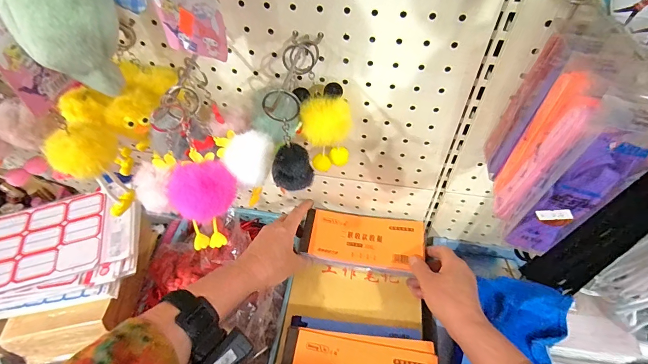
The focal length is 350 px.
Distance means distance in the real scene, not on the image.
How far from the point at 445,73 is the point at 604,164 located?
0.168 m

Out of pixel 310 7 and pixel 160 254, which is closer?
pixel 310 7

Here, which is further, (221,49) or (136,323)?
(136,323)

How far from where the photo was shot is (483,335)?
358 mm

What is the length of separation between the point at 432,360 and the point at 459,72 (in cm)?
31.4

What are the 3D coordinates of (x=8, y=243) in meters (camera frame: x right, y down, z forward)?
(-0.406, 0.079, 0.447)

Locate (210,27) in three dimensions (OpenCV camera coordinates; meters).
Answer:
(-0.089, -0.121, 0.272)

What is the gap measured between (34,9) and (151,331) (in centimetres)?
27.6

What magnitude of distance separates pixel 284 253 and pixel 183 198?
17.3cm

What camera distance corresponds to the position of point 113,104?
0.353 metres

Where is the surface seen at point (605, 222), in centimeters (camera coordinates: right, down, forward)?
(27.9, 4.0, 34.4)

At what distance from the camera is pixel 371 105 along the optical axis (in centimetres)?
38.6

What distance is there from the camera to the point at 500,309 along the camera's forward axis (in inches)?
17.69

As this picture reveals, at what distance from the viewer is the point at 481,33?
0.306 m

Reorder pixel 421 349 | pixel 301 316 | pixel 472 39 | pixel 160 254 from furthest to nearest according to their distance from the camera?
pixel 160 254 > pixel 301 316 > pixel 421 349 > pixel 472 39

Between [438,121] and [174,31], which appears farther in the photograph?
[438,121]

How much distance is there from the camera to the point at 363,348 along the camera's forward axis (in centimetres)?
40.6

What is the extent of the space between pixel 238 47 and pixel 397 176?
253mm

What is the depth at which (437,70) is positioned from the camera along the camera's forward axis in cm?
33.9

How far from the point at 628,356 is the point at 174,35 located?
24.71 inches

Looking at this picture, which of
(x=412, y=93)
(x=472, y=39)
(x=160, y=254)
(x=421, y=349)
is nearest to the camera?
(x=472, y=39)

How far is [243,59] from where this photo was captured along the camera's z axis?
1.217 ft

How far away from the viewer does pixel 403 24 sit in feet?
1.023
